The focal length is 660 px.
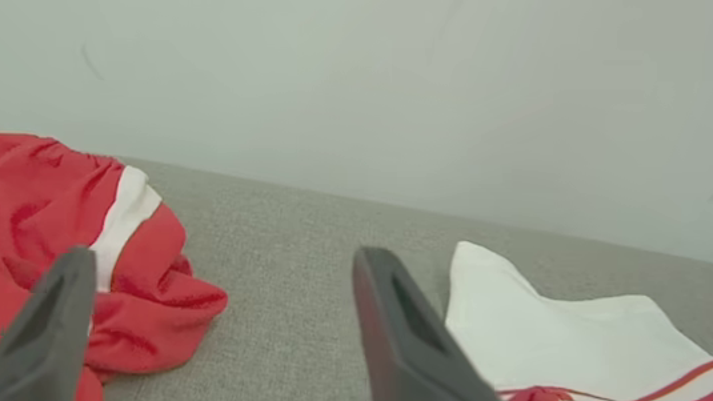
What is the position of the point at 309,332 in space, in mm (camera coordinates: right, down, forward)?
(-21, 58, 287)

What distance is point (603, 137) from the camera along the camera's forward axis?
0.587 meters

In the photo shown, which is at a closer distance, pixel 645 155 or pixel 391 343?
pixel 391 343

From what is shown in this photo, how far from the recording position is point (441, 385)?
79 millimetres

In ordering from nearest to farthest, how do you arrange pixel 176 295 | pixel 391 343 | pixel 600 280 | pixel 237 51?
pixel 391 343 → pixel 176 295 → pixel 600 280 → pixel 237 51

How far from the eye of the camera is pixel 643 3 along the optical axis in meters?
0.540

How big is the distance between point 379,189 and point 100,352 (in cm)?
39.6

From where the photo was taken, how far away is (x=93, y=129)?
569 millimetres

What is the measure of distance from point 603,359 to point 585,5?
0.330 meters

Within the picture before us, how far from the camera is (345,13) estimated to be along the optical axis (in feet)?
1.746

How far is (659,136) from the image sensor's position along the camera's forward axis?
589mm

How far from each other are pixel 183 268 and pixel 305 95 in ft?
0.981

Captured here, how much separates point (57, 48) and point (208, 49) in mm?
136

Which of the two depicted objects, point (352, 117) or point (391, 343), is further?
point (352, 117)

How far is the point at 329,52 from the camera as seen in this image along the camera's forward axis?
54.6cm

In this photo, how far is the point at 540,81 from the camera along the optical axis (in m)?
0.564

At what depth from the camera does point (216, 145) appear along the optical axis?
0.579 metres

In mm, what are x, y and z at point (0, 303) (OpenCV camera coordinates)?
(-119, 35, 200)

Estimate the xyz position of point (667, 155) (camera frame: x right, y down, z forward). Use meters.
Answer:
(0.250, -0.037, 0.597)

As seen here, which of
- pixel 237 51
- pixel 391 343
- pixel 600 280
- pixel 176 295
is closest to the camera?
pixel 391 343

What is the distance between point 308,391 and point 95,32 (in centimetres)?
40.6

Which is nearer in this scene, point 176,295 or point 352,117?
point 176,295

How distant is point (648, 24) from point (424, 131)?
0.182 meters
